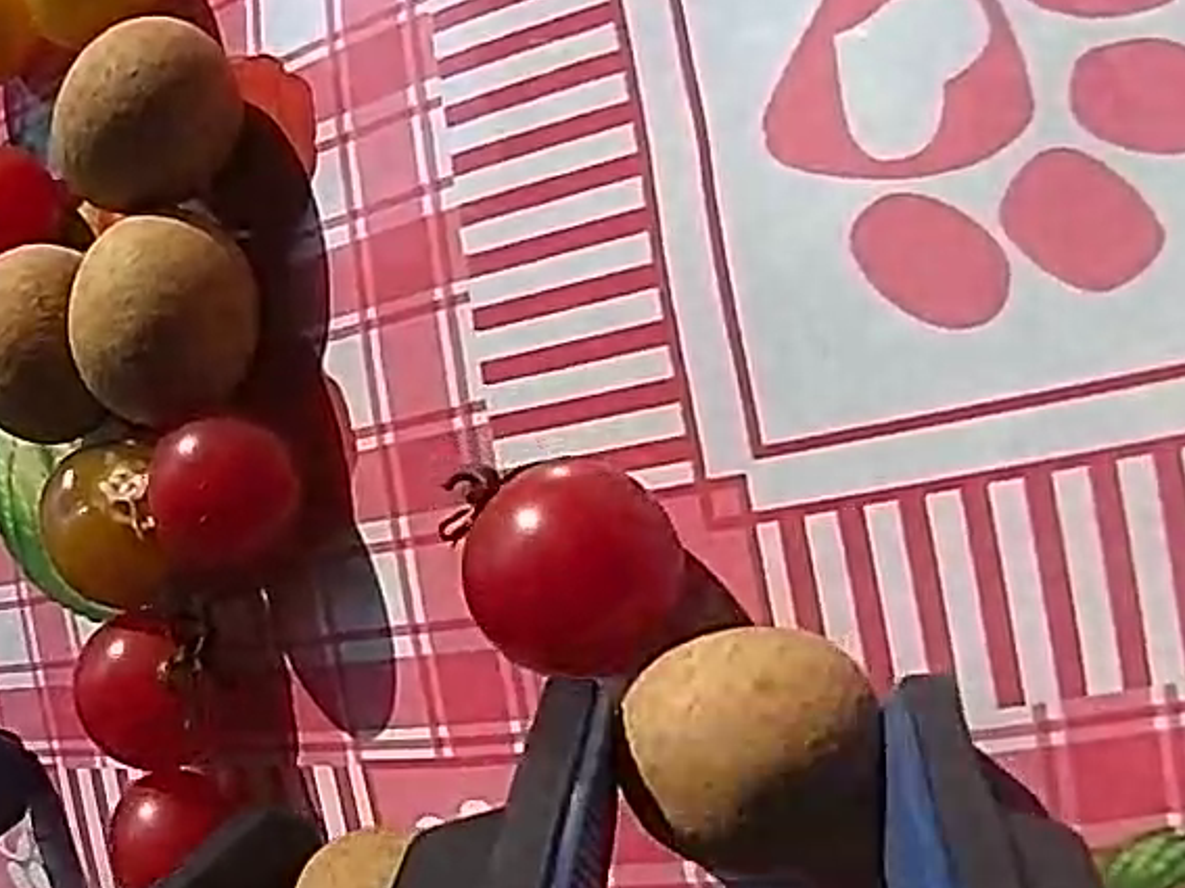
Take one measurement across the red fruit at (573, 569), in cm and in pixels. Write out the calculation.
True span ≈ 2.2 cm
Endpoints: (462, 569), (686, 569)
Span in the image = 686 - 462 = 224 px
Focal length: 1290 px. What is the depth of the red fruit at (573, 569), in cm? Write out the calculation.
Depth = focal length * true span / span in the image = 1290 * 2.2 / 224 = 12.7 cm
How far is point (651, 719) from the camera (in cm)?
11.3
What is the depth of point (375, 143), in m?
0.150
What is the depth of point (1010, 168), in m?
0.123
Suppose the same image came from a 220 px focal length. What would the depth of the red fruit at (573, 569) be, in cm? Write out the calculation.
Depth = focal length * true span / span in the image = 220 * 2.2 / 224 = 2.2 cm
